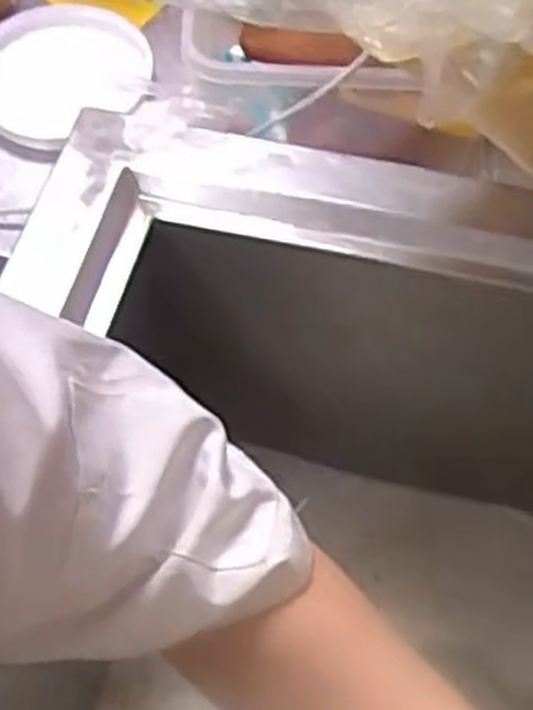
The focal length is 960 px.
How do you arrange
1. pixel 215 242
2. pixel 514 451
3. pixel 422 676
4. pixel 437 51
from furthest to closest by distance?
1. pixel 514 451
2. pixel 215 242
3. pixel 437 51
4. pixel 422 676

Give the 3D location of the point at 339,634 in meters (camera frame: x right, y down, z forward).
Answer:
(0.029, 0.111, 0.381)

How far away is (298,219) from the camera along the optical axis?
722mm

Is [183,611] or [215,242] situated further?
[215,242]

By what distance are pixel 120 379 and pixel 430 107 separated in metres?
0.254

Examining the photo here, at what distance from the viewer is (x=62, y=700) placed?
0.862m

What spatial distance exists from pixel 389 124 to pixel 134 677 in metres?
0.547

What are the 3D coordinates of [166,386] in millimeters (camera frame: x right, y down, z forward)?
(-42, 13, 401)

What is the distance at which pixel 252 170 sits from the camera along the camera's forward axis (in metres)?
0.734

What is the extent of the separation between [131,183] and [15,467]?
17.84 inches

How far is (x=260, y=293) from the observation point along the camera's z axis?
774mm

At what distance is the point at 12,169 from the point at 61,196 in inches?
6.90

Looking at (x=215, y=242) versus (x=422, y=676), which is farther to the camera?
(x=215, y=242)

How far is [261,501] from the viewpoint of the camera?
0.400 m

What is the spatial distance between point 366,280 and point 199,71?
0.213m

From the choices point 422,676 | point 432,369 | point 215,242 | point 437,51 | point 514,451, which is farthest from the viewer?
point 514,451

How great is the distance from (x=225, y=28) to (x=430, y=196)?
29.6cm

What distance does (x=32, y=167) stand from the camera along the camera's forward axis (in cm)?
88.6

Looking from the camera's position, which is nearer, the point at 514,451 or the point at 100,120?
the point at 100,120

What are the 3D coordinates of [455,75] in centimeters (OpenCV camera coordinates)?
(9.8, -14.5, 50.7)

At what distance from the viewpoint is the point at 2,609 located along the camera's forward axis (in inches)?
13.47

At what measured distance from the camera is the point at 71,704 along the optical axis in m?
0.862

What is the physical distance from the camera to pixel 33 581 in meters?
0.332
